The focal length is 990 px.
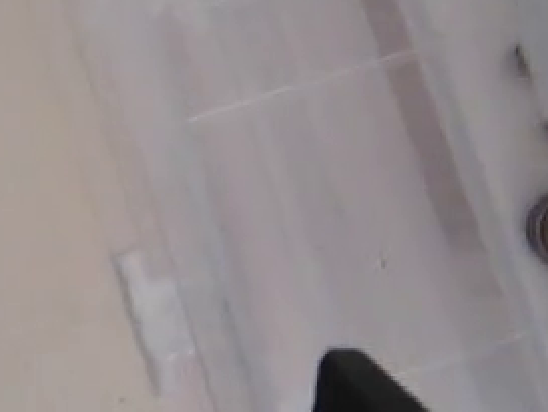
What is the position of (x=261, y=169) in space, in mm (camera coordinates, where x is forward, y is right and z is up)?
(383, -5, 14)

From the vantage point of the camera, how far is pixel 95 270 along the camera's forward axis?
365 millimetres

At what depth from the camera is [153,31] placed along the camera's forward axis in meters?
0.373

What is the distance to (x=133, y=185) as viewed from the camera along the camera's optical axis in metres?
0.370

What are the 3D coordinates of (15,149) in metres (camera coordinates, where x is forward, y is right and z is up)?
(0.356, -0.095, 0.021)

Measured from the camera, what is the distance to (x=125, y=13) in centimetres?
37.0

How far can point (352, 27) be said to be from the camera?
39.1 cm

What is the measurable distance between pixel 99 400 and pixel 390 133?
0.496 ft

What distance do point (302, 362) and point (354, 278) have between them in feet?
0.125

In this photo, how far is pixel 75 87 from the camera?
0.364 metres

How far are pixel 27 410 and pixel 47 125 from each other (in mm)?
105

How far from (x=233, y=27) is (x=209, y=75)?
21 millimetres

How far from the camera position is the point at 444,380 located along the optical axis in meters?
0.402

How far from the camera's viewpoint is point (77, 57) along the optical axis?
0.364 m

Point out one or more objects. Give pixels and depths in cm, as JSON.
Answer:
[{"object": "drawer", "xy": [294, 113], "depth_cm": 38.6}]
